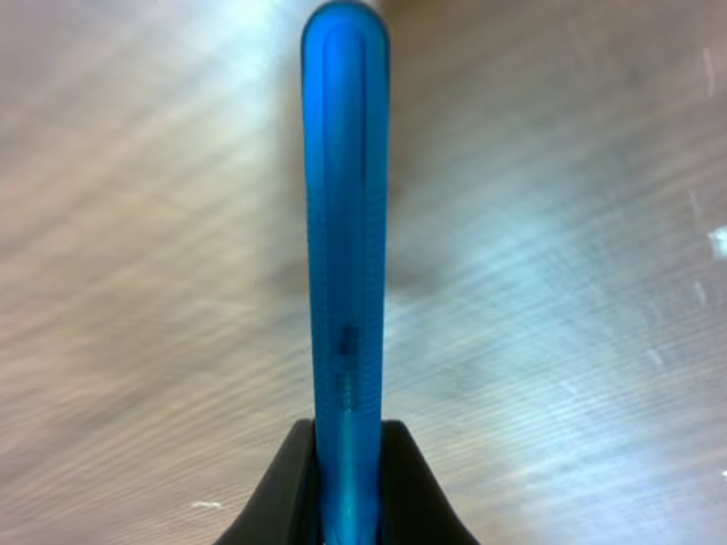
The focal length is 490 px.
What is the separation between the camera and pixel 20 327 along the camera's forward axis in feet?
0.484

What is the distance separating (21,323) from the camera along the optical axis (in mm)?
147

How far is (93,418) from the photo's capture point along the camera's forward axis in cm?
17.0

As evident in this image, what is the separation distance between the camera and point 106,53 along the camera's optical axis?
102mm

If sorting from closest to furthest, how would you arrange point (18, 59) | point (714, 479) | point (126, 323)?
point (18, 59)
point (126, 323)
point (714, 479)

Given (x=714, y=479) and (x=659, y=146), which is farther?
(x=714, y=479)

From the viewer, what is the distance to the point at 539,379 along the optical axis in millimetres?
147

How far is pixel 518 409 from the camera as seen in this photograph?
0.155 metres

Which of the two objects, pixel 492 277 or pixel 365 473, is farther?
pixel 492 277

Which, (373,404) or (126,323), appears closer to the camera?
(373,404)

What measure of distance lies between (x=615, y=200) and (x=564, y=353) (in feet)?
0.156

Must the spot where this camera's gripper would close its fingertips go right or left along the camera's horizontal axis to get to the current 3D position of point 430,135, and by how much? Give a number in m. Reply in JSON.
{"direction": "right", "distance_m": 0.018}

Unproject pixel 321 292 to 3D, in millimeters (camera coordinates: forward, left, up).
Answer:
(65, 6, -3)

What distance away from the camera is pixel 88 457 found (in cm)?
18.4

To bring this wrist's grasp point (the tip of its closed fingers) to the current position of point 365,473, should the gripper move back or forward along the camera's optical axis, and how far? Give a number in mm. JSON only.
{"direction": "back", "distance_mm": 22}

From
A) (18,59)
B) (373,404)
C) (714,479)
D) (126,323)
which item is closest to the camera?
(373,404)

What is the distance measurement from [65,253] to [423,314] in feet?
0.326

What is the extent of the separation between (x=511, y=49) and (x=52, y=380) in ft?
0.552

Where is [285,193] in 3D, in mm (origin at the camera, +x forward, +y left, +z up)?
(118, 19, 19)

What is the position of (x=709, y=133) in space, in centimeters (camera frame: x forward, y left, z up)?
(10.5, -7.3, 2.9)

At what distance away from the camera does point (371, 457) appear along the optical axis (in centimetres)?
7.3

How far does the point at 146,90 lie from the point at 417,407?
4.61 inches

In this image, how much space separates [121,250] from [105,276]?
0.45 inches

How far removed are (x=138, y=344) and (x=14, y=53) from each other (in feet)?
0.274

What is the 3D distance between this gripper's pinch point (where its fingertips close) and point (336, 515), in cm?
2.0

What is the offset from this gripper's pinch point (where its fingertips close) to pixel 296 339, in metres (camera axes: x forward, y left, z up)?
(0.049, 0.016, 0.015)

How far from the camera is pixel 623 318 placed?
13.3 cm
